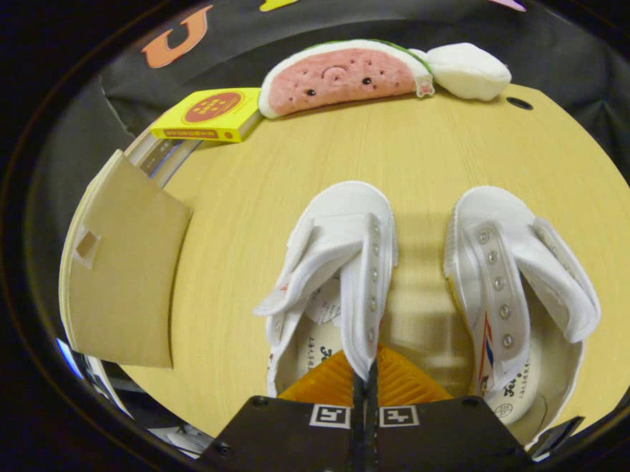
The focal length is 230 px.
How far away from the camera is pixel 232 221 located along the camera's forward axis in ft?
0.899

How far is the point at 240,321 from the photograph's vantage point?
202 millimetres

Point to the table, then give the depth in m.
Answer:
(409, 147), 0.249 m

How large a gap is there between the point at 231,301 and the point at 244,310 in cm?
2.1

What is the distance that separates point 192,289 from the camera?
243 mm

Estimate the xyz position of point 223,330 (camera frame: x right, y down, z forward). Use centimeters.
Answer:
(-10.0, 10.6, 20.3)

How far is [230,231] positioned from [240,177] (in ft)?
0.351

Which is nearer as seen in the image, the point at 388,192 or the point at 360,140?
the point at 388,192

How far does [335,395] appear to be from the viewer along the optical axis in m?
0.080

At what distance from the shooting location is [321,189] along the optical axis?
25.2 cm

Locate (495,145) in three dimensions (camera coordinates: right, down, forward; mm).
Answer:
(227, -146, 213)

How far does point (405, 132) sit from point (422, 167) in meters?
0.086

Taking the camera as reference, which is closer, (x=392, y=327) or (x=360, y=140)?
(x=392, y=327)

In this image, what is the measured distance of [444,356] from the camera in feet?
0.420

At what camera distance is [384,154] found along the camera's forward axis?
25.4 cm

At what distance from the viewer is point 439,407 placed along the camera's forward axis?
0.051 m

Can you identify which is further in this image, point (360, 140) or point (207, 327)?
point (360, 140)

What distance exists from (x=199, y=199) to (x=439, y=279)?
0.349 meters
